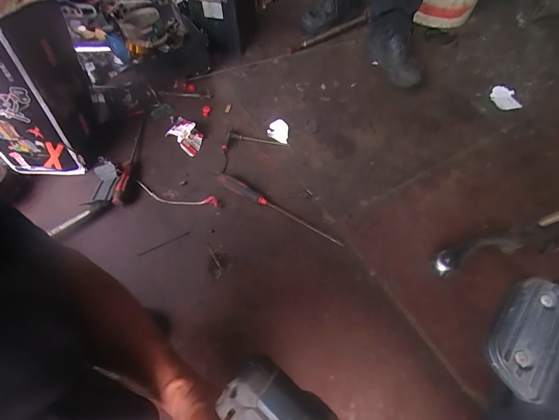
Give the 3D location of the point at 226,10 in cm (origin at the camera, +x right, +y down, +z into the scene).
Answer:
(-17.1, -64.8, 94.9)

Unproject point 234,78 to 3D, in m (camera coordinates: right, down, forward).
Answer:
(-0.148, -0.430, 0.955)

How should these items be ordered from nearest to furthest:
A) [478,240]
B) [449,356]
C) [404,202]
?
1. [449,356]
2. [478,240]
3. [404,202]

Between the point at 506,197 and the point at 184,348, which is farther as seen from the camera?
the point at 506,197

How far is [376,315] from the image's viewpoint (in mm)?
523

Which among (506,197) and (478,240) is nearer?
(478,240)

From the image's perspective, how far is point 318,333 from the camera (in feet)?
1.676

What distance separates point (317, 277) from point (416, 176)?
359 mm

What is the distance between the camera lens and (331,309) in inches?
21.04

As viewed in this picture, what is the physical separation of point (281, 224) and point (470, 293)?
1.249 feet

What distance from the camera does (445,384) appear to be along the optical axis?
0.465 meters

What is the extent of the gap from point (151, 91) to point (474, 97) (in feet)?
3.033

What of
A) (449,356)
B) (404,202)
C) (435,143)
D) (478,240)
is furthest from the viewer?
(435,143)

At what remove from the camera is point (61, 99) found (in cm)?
58.4

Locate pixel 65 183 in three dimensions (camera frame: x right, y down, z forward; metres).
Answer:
(-0.510, -0.064, 0.697)

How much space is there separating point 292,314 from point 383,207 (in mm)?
316

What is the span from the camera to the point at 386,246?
60.1 cm

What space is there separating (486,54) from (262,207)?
815 mm

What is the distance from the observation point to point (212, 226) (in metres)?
0.624

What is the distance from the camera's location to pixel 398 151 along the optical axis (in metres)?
0.757

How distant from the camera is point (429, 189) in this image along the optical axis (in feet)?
2.239

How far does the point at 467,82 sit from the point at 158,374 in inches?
39.05

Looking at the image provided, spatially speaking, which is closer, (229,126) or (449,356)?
(449,356)
